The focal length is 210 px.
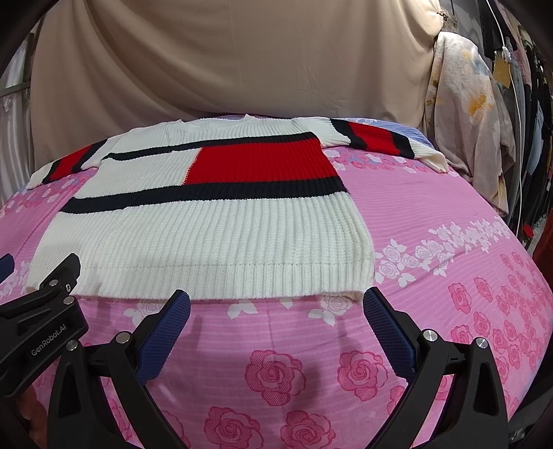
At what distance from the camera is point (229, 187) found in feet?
0.882

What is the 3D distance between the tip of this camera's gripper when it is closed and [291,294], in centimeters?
3.7

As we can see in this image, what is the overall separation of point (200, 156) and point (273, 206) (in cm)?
19.5

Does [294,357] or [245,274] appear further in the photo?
[245,274]

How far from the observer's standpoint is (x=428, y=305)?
16.1 cm

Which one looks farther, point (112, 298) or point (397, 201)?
point (397, 201)

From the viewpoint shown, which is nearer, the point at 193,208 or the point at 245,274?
the point at 245,274

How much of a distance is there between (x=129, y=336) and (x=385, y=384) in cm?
16.1

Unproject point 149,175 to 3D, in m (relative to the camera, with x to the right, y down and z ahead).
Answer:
(-0.204, -0.088, 0.289)

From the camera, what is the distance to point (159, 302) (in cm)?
15.2

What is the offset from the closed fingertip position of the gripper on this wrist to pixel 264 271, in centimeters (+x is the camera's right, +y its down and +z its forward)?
(-1.2, -0.2, 4.7)

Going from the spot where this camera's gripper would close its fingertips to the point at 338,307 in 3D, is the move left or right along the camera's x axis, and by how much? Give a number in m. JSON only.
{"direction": "right", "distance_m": 0.048}

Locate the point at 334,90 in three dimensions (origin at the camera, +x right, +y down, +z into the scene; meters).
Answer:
(0.162, -0.404, 0.504)

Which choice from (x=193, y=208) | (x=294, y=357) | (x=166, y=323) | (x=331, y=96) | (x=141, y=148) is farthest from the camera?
(x=331, y=96)

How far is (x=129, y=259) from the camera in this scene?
170 millimetres

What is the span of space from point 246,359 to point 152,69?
0.679 meters

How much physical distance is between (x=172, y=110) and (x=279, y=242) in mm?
590

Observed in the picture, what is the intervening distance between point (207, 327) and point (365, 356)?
11.9 centimetres

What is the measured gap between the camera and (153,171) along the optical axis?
29.9cm

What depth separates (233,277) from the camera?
6.71 inches

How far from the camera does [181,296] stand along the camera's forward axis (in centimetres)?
10.4

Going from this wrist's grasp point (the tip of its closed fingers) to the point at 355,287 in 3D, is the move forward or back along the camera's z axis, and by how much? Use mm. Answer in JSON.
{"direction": "forward", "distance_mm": 35}

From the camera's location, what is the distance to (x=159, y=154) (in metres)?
0.354

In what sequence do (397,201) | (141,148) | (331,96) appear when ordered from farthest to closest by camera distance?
(331,96) > (141,148) > (397,201)

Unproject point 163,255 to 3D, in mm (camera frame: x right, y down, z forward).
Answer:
(-107, 23, 180)

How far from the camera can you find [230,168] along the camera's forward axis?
0.312m
